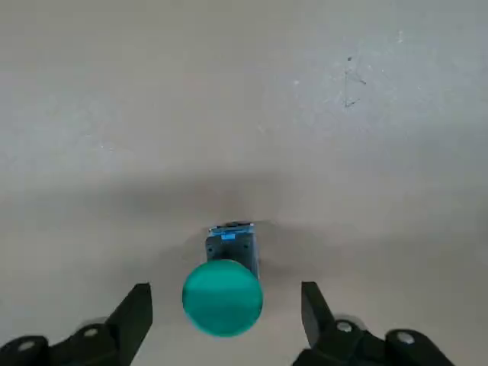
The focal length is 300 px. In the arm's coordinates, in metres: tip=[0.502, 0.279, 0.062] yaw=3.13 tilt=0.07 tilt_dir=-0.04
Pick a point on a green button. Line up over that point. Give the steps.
Green button: pixel (223, 296)
Spot straight below the gripper: (228, 287)
Gap right in the image ≈ 0.000 m
Gap up in the image ≈ 0.004 m
Image right, in the arm's axes = (cos(yaw), sin(yaw)) = (cos(3.13), sin(3.13)) = (-1.000, 0.012)
Image up, in the arm's axes = (-sin(yaw), cos(yaw)) = (-0.012, -1.000)
Move = gap right × image right + gap up × image up = 0.000 × (-1.000, 0.012) + 0.004 × (-0.012, -1.000) = (0.000, -0.004) m
Goal = tip + move = (0.502, 0.279) + (0.000, -0.004) = (0.502, 0.275) m
Length of the move = √(0.000² + (-0.004)²) = 0.004 m
Lined up before moving (within 0.02 m)? 0.004 < 0.02, so yes
